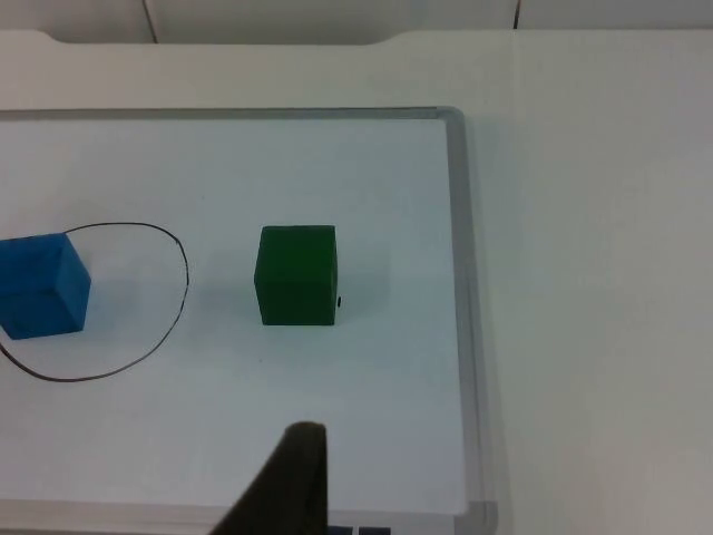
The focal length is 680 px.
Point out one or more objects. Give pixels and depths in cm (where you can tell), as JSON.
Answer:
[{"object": "green cube", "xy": [298, 275], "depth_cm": 42.2}, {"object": "ring", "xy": [184, 280]}]

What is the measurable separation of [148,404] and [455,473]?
193mm

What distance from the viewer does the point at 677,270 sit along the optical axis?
0.479 m

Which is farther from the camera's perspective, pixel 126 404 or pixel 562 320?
pixel 562 320

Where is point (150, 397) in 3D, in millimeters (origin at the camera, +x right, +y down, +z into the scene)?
(-129, 70, 431)

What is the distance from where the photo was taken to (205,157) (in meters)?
0.583

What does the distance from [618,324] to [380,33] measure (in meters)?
0.434

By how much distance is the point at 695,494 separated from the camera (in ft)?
1.237

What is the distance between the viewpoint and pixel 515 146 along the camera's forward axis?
575 millimetres

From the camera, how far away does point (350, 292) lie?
477 mm

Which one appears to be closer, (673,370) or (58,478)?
(58,478)

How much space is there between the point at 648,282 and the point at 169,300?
0.335 meters

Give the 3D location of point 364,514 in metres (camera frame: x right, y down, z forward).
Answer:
(0.005, 0.125, 0.374)

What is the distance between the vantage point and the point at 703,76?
2.039ft

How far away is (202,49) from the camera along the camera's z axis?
2.300ft

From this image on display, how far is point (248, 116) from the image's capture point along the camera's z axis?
61.5 cm

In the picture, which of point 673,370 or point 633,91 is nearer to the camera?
point 673,370

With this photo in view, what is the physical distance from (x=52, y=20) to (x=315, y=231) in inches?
19.79
